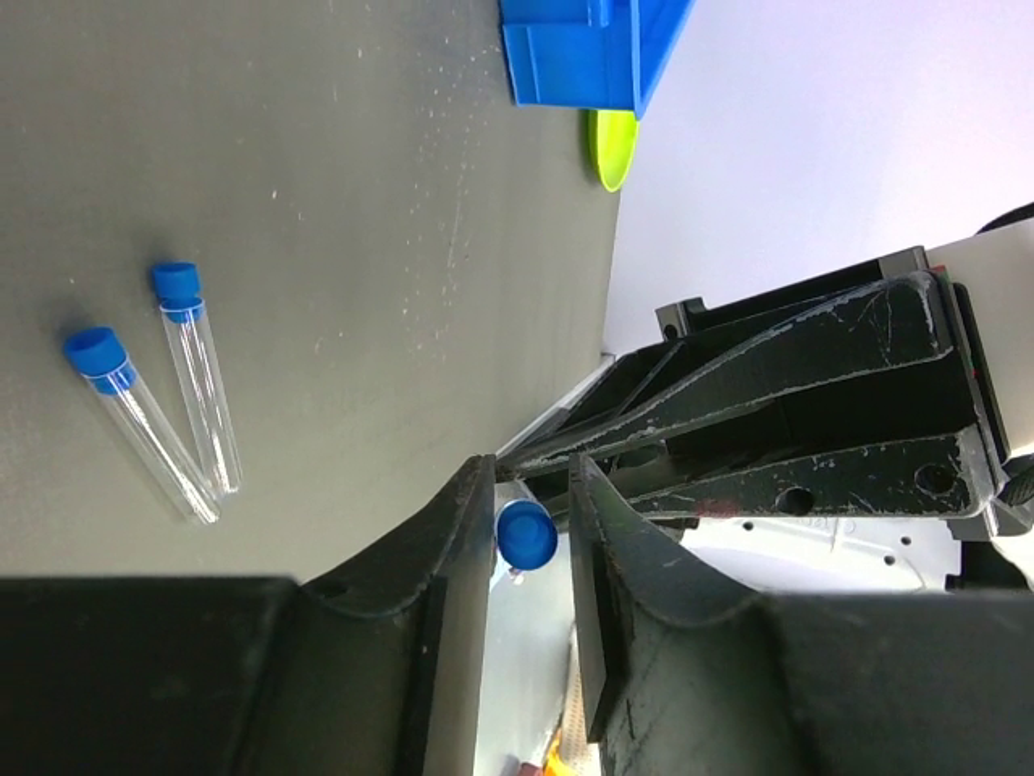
Drag the blue-capped test tube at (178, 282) horizontally toward the nearest side edge of the frame. Which of its sides is at the front, right or left? -> left
Hit the blue-capped test tube sideways toward the nearest side edge of the frame. Which way is that, right or left? -> left
